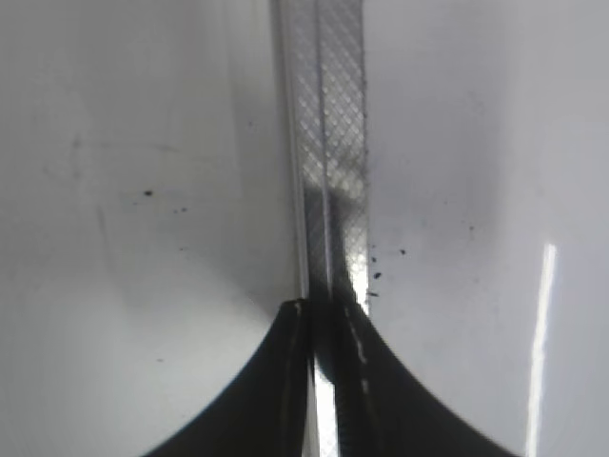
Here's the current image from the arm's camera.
Say which is more distant from the camera: the spot at (583, 304) or the spot at (65, 211). spot at (583, 304)
Need depth of the spot at (124, 327) from the camera. (in m) Leave out the unit. 0.12
What is the depth value of the spot at (242, 416) (m)? Leave out the unit. 0.07
How far is the spot at (423, 93) from where the picture was taken (m)? Leave out the unit. 0.11
